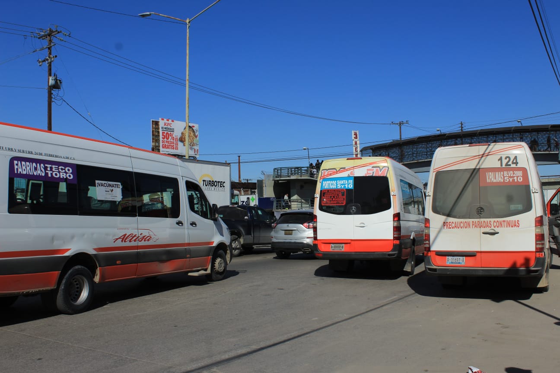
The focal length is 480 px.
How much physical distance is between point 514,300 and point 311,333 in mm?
4348

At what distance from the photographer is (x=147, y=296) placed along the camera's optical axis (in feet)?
29.7

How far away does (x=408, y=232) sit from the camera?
1149cm

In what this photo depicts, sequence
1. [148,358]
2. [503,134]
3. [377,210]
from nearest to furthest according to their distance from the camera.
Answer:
[148,358] → [377,210] → [503,134]

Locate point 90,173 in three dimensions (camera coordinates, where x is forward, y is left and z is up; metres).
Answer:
(7.72, 3.04, 0.21)

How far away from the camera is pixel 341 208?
36.3ft

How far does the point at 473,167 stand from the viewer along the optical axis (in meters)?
8.73

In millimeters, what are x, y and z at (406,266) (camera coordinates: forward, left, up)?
(11586, -3039, -1917)

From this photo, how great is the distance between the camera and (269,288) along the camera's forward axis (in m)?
9.92

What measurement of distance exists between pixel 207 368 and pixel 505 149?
6536 millimetres

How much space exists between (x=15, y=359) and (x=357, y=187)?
769 cm

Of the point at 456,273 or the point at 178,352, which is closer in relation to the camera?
the point at 178,352

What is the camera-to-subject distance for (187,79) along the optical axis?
904 inches

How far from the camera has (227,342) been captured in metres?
5.82

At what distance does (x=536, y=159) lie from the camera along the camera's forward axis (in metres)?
43.3

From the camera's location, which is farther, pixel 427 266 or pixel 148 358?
pixel 427 266

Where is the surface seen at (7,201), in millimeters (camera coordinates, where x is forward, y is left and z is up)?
(6293, 3553, -200)

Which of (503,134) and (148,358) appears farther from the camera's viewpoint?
(503,134)

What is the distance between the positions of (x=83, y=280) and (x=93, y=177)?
1.64 meters

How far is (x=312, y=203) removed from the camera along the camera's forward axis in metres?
65.3

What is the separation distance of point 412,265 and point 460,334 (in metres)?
5.86

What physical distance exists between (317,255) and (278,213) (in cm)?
3101

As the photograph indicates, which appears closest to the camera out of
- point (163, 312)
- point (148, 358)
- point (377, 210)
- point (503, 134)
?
point (148, 358)
